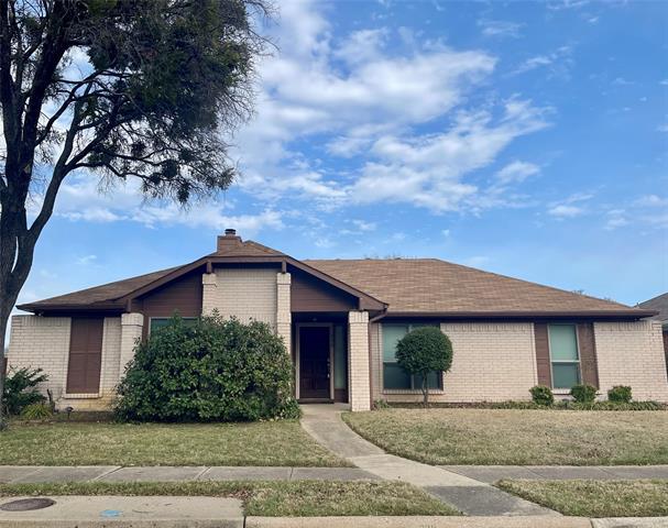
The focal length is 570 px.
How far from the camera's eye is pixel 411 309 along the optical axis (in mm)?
16938

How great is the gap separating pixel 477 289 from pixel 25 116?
13548 millimetres

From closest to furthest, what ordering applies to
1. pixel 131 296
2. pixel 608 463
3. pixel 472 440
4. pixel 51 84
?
pixel 608 463 < pixel 472 440 < pixel 51 84 < pixel 131 296

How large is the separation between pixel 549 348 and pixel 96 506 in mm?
14077

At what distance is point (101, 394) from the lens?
15.6 metres

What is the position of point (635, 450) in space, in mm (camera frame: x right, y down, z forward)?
(4942, 3057, 9328)

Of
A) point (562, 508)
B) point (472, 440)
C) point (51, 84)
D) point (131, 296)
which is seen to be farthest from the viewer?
point (131, 296)

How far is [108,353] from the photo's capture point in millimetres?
15930

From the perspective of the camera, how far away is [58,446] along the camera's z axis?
31.2ft

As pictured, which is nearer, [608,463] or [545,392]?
[608,463]

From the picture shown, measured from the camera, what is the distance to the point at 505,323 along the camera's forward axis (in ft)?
55.7

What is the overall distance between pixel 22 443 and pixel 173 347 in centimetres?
379

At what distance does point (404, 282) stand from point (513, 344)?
434 cm

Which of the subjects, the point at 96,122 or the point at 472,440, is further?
the point at 96,122

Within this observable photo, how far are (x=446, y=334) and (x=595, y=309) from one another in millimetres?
4569

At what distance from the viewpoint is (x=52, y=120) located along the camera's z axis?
42.0 ft

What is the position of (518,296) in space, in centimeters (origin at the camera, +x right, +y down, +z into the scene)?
(583, 102, 1794)

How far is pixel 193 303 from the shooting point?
1562 cm

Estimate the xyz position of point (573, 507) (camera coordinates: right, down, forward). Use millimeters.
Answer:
(2506, 2546, 5945)

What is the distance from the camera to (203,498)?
6355 mm

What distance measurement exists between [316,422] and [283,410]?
1.06 m

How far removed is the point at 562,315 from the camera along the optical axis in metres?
16.7
